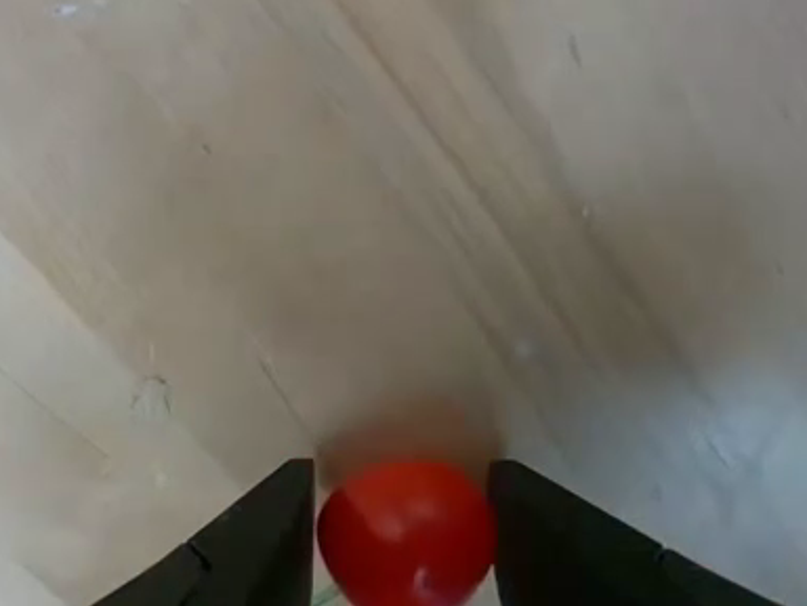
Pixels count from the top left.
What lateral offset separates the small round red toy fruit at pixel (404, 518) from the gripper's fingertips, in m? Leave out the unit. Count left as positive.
0.003

